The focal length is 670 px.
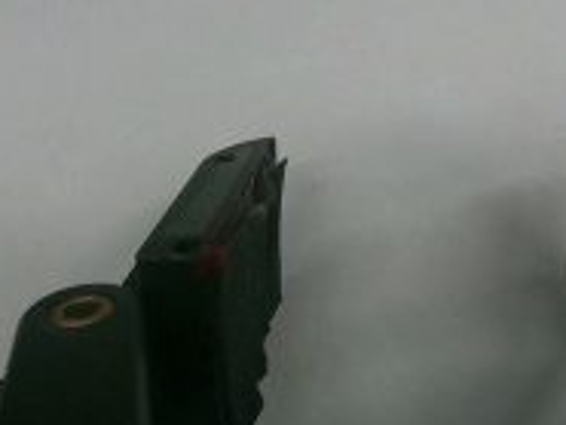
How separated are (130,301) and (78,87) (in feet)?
0.267

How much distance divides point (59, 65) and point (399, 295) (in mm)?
84

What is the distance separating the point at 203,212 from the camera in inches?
3.12

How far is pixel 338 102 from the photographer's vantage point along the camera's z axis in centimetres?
12.9

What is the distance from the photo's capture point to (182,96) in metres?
0.134

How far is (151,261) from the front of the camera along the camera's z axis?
0.071 metres

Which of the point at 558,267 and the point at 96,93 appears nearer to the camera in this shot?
the point at 558,267

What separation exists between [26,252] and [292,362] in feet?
0.168

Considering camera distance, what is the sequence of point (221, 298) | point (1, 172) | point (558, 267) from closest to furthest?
point (221, 298)
point (558, 267)
point (1, 172)

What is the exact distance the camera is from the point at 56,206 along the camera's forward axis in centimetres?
12.7

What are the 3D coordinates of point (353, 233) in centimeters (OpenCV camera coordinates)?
(1.3, 0.4, 11.7)

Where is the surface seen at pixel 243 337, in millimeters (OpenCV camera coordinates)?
(-4, 14, 79)

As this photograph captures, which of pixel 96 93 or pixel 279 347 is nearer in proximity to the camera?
pixel 279 347

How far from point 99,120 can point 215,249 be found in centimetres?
7.2

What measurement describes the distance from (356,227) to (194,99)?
0.042 meters

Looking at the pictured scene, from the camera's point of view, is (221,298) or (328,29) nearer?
(221,298)

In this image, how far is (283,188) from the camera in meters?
0.122

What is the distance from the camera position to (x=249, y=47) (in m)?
0.138

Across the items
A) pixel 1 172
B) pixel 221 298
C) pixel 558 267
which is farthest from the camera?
pixel 1 172

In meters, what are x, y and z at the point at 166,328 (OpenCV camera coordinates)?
(-0.012, 0.012, 0.073)

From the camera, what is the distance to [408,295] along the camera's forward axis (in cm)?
11.0

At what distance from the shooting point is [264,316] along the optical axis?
0.300 ft
